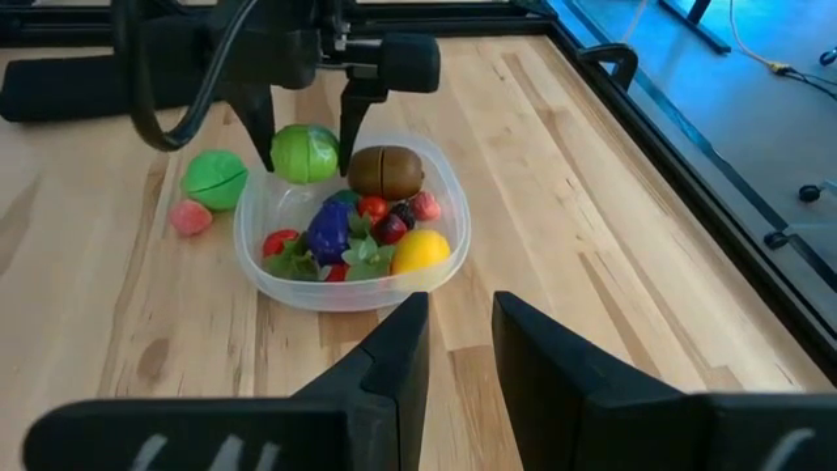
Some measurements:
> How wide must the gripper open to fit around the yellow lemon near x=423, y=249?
4.1 centimeters
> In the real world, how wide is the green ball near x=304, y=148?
4.7 centimeters
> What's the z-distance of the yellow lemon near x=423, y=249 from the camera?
30.2 centimeters
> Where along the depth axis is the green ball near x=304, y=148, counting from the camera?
30.0 centimeters
